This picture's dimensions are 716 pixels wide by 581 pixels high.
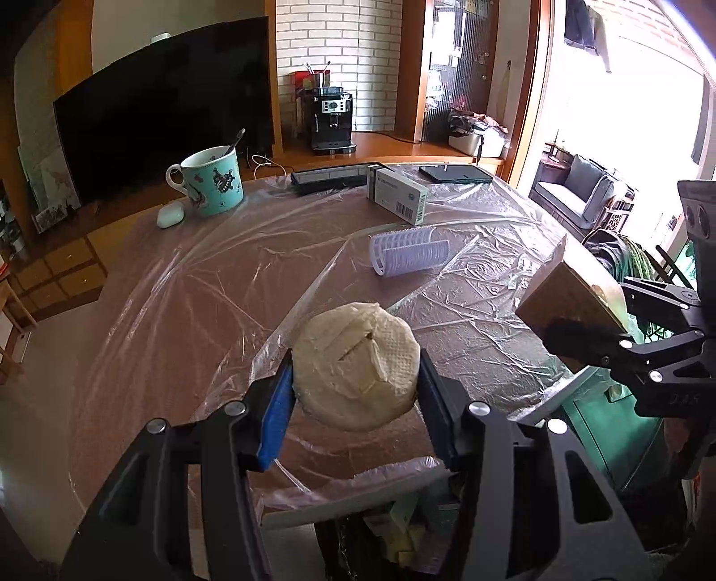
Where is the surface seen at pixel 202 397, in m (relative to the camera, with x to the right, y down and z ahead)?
(-0.113, 0.079, 0.170)

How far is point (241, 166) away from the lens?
1.16 m

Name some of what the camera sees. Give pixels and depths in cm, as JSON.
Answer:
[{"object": "crumpled paper wad", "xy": [356, 364], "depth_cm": 9.9}, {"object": "table", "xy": [188, 313], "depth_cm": 22.4}, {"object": "hair roller", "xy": [410, 252], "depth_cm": 24.2}]

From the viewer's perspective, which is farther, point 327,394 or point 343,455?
point 343,455

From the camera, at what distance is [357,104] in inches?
59.60

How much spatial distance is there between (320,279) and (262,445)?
20.1 centimetres

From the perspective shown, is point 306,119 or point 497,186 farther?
point 306,119

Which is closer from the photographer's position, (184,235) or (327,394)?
(327,394)

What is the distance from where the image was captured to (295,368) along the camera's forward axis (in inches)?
4.01

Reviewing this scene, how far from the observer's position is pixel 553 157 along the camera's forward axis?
80.89 inches

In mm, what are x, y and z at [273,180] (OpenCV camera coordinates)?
(-134, -183, 412)

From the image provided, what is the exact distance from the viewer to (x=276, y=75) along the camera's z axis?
0.96 metres

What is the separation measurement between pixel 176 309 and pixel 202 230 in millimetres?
134

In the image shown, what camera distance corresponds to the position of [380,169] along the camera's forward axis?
333mm

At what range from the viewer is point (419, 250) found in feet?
0.80

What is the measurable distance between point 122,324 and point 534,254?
0.49 m

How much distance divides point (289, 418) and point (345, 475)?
8.6 cm

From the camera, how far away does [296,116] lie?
1.44 m
